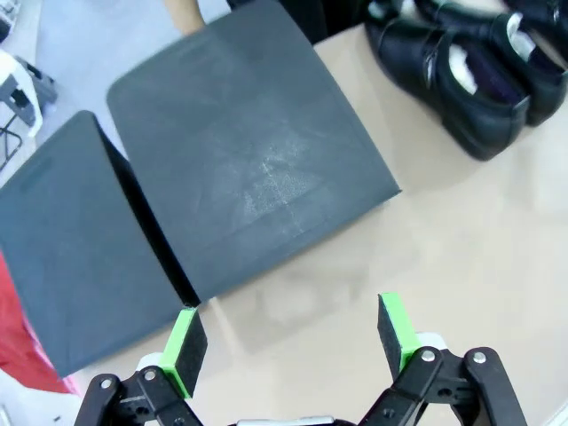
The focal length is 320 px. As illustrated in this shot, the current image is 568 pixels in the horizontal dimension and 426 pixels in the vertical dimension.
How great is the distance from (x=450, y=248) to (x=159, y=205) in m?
0.30

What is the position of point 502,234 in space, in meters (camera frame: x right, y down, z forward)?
(0.249, 0.019, 0.312)

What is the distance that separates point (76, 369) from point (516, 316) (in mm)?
506

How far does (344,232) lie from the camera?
1.126 ft

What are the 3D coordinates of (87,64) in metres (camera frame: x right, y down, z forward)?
(-1.407, -1.085, 1.781)

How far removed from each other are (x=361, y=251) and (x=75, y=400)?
177.0cm

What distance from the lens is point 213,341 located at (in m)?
0.34

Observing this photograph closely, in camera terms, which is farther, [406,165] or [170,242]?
[406,165]

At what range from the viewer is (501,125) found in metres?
0.26

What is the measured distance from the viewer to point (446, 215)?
0.33m

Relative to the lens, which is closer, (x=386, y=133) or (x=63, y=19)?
(x=386, y=133)

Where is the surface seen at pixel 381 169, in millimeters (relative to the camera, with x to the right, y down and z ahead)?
(87, -45, 284)

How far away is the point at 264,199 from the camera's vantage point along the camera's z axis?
11.31 inches

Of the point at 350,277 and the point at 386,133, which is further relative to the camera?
the point at 386,133

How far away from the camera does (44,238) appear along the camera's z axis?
29.1 cm

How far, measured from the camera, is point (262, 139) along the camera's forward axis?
28.8 cm

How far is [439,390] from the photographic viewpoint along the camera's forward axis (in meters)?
0.09

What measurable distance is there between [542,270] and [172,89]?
460 millimetres

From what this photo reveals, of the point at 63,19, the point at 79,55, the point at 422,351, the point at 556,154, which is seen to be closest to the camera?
the point at 422,351

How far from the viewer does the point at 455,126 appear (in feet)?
1.01

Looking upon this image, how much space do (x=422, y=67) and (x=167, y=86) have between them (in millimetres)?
266

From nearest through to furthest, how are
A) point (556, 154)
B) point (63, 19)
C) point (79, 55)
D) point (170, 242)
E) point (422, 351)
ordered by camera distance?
point (422, 351) → point (170, 242) → point (556, 154) → point (79, 55) → point (63, 19)

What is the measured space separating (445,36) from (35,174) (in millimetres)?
485
